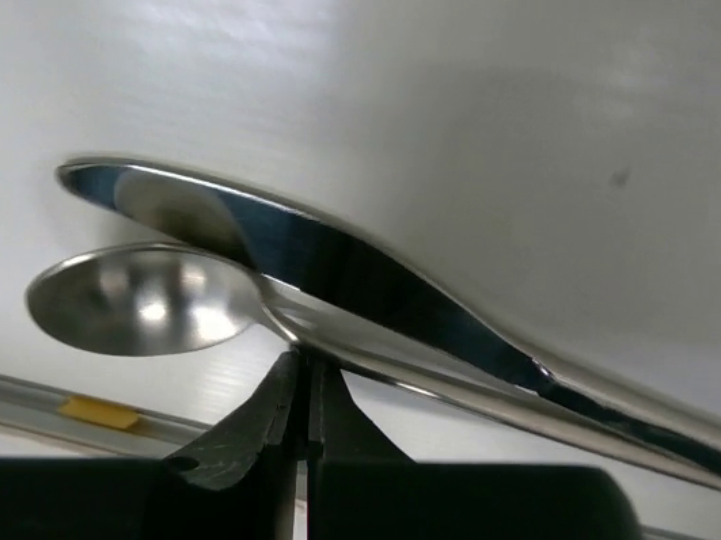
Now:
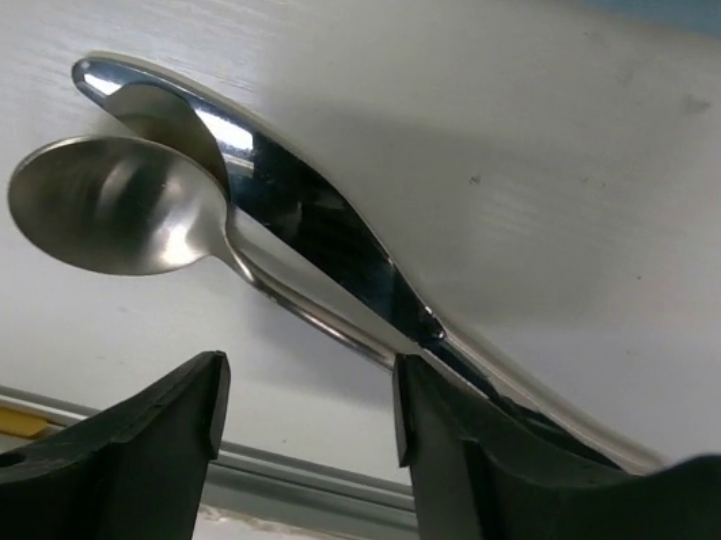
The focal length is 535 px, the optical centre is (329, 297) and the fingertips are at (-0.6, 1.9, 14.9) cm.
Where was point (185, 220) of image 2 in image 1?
[216, 301]
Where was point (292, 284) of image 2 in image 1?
[351, 341]
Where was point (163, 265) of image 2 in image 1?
[206, 341]
